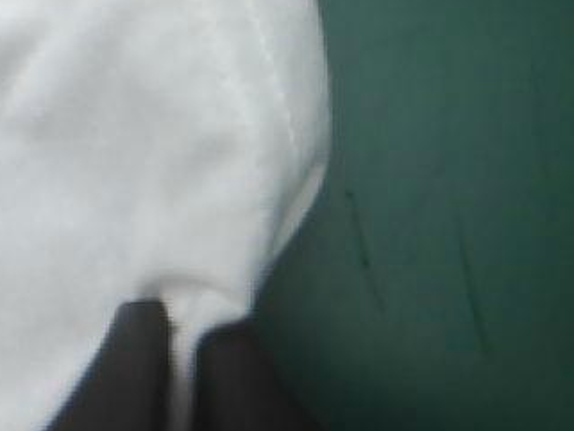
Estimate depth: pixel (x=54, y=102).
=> The camera is 11.3 centimetres from pixel (x=54, y=102).
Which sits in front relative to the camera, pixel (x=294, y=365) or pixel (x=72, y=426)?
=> That's pixel (x=72, y=426).
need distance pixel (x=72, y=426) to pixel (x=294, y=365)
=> 3.9 centimetres
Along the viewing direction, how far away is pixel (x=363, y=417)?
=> About 12.0 centimetres from the camera.
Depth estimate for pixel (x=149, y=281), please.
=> Somewhere near 11.5 centimetres.
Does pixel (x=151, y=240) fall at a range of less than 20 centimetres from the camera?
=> yes
